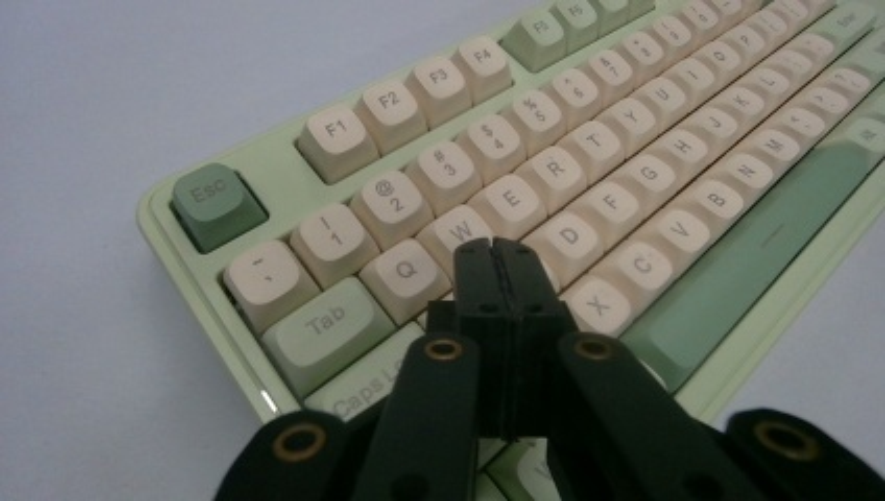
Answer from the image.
If I flick the space bar sideways toward whichever left-or-right border of the image is farthest, does it go left or right? -> left
If the key at (268, 282) and the space bar swapped places, which one would move rightward in the picture, the key at (268, 282) or the space bar? -> the key
Turned upside down by a half turn, would the image show the keyboard at (639, 134) in its right half? -> no
